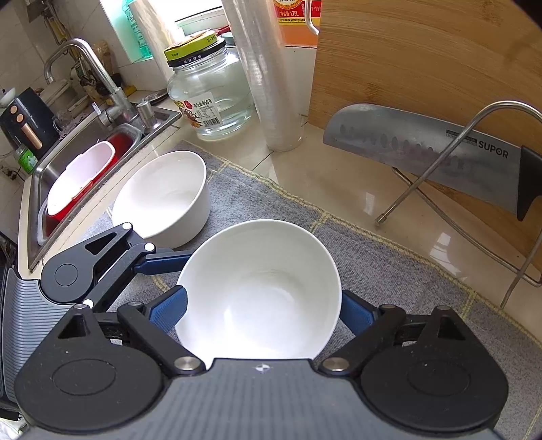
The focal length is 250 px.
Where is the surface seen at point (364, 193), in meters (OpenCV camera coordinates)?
(0.100, -0.038, 0.231)

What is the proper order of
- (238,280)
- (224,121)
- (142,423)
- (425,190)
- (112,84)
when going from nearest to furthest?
(142,423)
(238,280)
(425,190)
(224,121)
(112,84)

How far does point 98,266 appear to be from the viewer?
14.4cm

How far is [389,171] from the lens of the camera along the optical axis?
0.779ft

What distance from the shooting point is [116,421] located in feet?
0.108

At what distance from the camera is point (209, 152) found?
327 mm

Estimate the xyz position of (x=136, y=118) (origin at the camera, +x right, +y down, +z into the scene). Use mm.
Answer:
(-308, -279, 519)

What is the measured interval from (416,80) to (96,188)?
0.464 metres

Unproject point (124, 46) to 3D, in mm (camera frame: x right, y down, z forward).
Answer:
(-394, -534, 495)

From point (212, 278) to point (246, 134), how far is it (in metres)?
0.240

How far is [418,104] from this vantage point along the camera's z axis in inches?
5.29

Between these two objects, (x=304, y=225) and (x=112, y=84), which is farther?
(x=112, y=84)

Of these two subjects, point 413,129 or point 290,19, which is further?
point 290,19

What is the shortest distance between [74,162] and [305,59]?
0.571 m

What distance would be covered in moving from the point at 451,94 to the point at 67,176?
70.7 centimetres

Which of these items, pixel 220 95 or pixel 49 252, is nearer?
pixel 220 95

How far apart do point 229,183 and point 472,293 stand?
26.7cm

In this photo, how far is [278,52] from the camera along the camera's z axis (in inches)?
7.75

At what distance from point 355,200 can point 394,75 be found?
123mm

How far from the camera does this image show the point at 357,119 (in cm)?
17.6

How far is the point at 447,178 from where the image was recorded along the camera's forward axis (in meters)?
0.139

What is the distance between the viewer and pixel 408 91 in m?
0.136

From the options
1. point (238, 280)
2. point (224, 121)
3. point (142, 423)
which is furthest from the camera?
point (224, 121)
